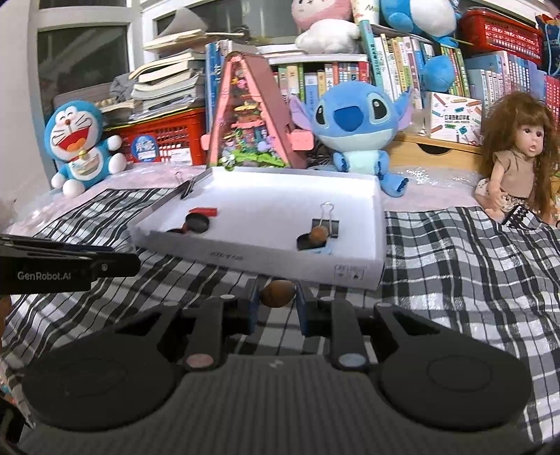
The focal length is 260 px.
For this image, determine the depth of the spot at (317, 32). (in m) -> around 0.46 meters
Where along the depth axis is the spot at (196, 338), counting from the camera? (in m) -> around 0.06 meters
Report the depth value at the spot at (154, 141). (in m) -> around 0.60 meters
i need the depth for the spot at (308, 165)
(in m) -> around 0.51 meters
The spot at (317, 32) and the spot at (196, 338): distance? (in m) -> around 0.61 meters
